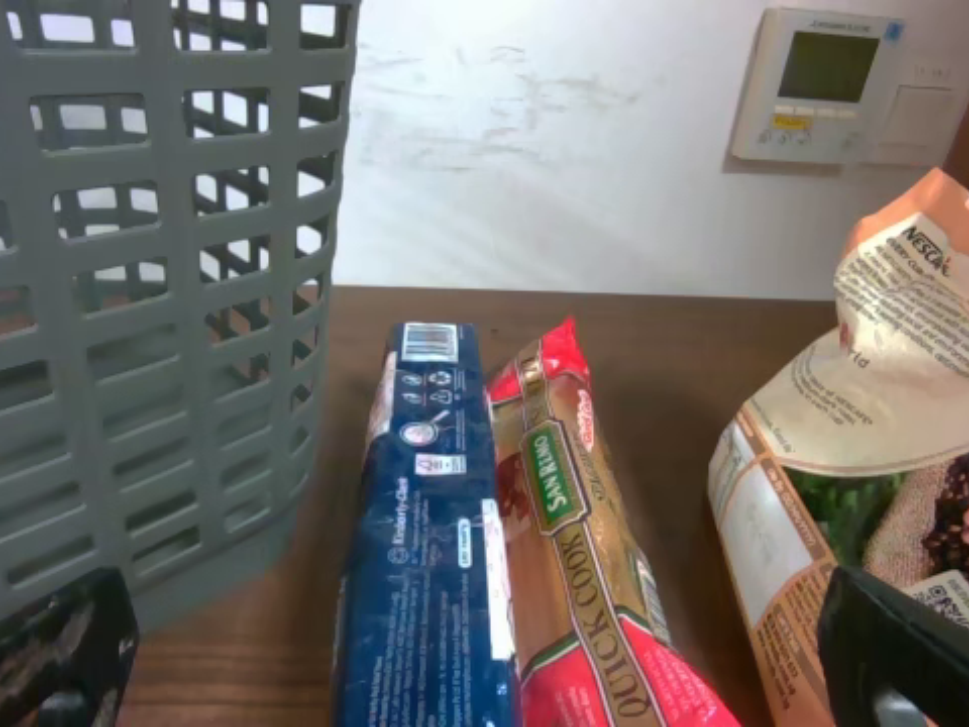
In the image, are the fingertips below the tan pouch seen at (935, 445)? Yes.
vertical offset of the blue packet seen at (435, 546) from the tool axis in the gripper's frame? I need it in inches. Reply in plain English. In gripper coordinates, the vertical correction needed to align with the blue packet seen at (435, 546) is 3.7 in down.
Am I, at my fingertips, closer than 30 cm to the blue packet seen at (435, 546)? Yes.
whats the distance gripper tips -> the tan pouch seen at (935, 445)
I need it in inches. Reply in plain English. The distance from the fingertips to the tan pouch seen at (935, 445) is 9.1 in.
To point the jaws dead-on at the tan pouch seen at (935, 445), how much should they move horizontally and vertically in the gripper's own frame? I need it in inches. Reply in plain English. In the gripper's frame, pointing the fingers straight at the tan pouch seen at (935, 445) calls for a shift of 6.8 in right and 2.4 in down.
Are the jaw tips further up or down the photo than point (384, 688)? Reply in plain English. The jaw tips are further up in the photo.
